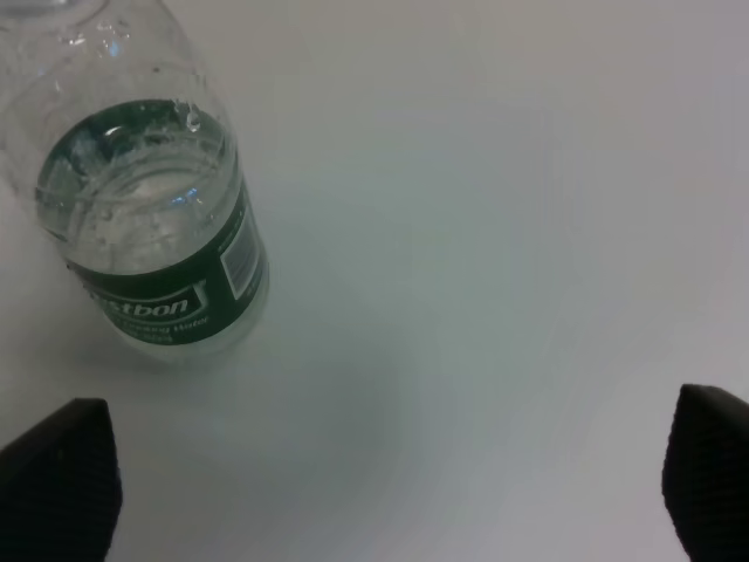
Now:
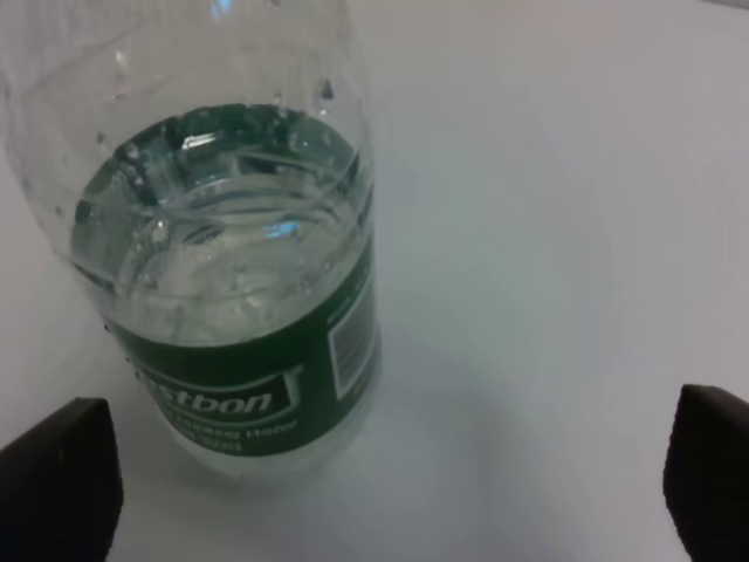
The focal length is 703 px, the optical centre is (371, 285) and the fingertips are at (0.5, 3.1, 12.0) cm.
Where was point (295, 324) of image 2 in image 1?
[196, 254]
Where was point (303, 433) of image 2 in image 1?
[214, 325]
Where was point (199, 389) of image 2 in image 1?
[136, 301]
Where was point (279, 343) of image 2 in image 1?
[187, 267]
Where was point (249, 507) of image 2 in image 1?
[182, 380]
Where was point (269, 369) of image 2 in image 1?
[183, 284]
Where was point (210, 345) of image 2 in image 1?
[141, 273]
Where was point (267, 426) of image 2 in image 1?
[188, 322]
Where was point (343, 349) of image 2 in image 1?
[233, 266]
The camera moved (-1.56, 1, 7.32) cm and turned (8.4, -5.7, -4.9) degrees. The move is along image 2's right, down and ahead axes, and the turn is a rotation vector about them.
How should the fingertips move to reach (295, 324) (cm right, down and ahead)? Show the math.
Same point in image 1: (196, 254)
Lens distortion: small
Corrected for the turn = (196, 254) rotated by (-8.4, 5.7, 4.9) degrees = (267, 345)
Shift in x = 267 − 295 = -28 px
Pixels from centre = 267 − 371 = -104 px
Depth = (focal length × move right − pixels from centre × move ahead) / shift = (703 × (-1.56) − (-104) × 7.32) / (-28) = (-1096.68 − (-761.28)) / (-28) = -335.4 / (-28) = 12.0 cm
Right of the camera = (x − centre x) × depth / focal length = (295 − 371) × 12.0 / 703 = -1.3 cm
Down from the camera = (y − centre y) × depth / focal length = (324 − 285) × 12.0 / 703 = 0.7 cm
From the fingertips = (right, down, depth) − fingertips = (-1.3, 0.7, 12.0) − (0.5, 3.1, 12.0) = (-1.8, -2.4, 0.0) cm
Between the fingers? no
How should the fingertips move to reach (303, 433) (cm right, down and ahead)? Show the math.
Same point in image 1: (214, 325)
Lens distortion: small
Corrected for the turn = (214, 325) rotated by (-8.4, 5.7, 4.9) degrees = (277, 418)
Shift in x = 277 − 303 = -26 px
Pixels from centre = 277 − 371 = -94 px
Depth = (focal length × move right − pixels from centre × move ahead) / shift = (703 × (-1.56) − (-94) × 7.32) / (-26) = (-1096.68 − (-688.08)) / (-26) = -408.6 / (-26) = 15.7 cm
Right of the camera = (x − centre x) × depth / focal length = (303 − 371) × 15.7 / 703 = -1.5 cm
Down from the camera = (y − centre y) × depth / focal length = (433 − 285) × 15.7 / 703 = 3.3 cm
From the fingertips = (right, down, depth) − fingertips = (-1.5, 3.3, 15.7) − (0.5, 3.1, 12.0) = (-2.0, 0.2, 3.7) cm
Between the fingers? no
